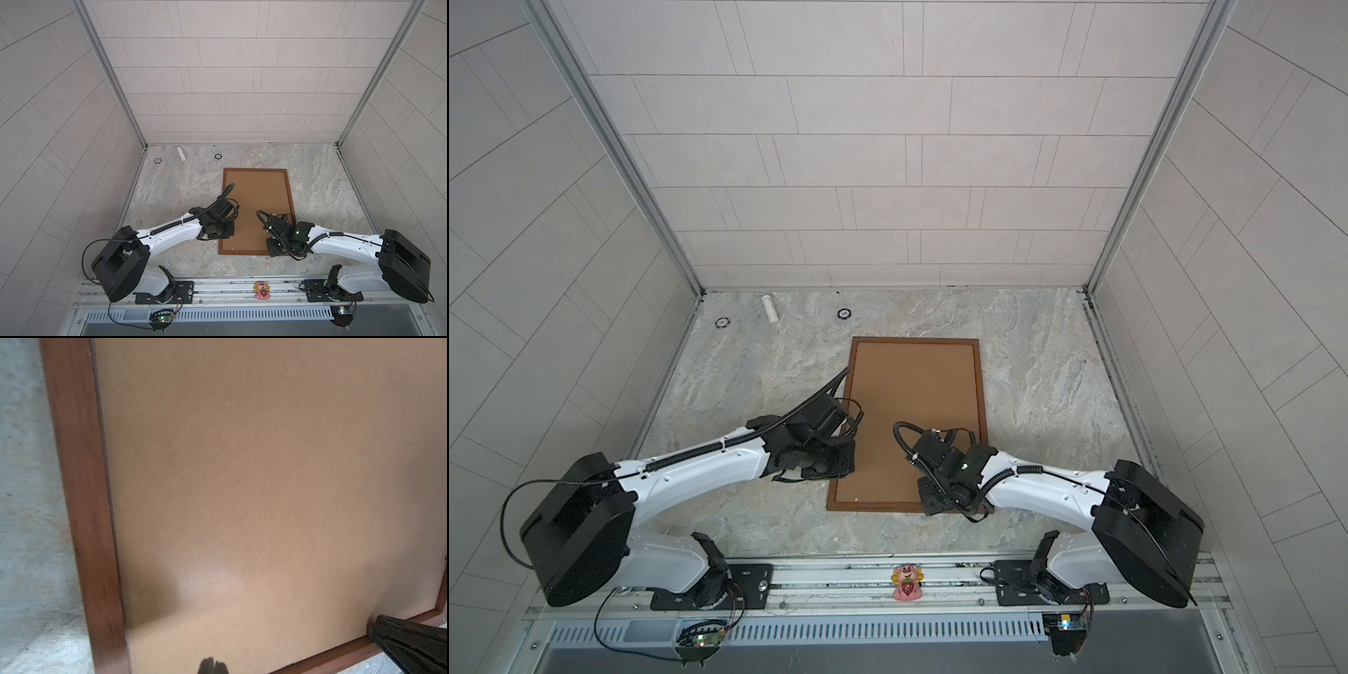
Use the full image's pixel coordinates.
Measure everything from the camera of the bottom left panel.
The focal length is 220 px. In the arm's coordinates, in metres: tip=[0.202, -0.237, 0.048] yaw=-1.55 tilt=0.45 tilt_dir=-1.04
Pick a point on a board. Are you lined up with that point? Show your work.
Board: at (281, 484)
Going straight down, the gripper lands at: (184, 621)
Offset right in the picture: about 0.056 m
Offset up in the picture: about 0.068 m
Picture right, in the arm's axes = (cos(yaw), sin(yaw)) = (cos(-1.55), sin(-1.55)) = (0.021, -1.000)
Picture up, in the arm's axes = (-sin(yaw), cos(yaw)) = (1.000, 0.021)
Move = offset right * picture right + offset up * picture up = 0.056 * (0.021, -1.000) + 0.068 * (1.000, 0.021) = (0.069, -0.055) m
Goal = tip + move = (0.202, -0.237) + (0.069, -0.055) = (0.271, -0.292) m
Distance to move = sqrt(0.069^2 + (-0.055)^2) = 0.088 m
Lined up (within 0.02 m)? 0.088 >= 0.02, so no
